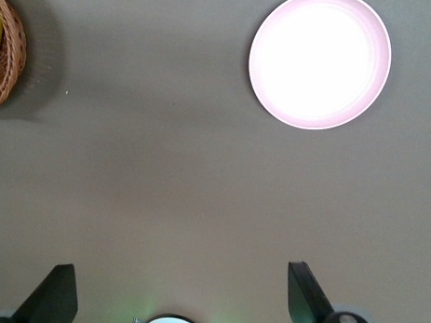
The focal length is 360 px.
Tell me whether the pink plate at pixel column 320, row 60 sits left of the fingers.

no

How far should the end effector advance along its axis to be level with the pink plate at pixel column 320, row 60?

I'd say 14.6 inches.

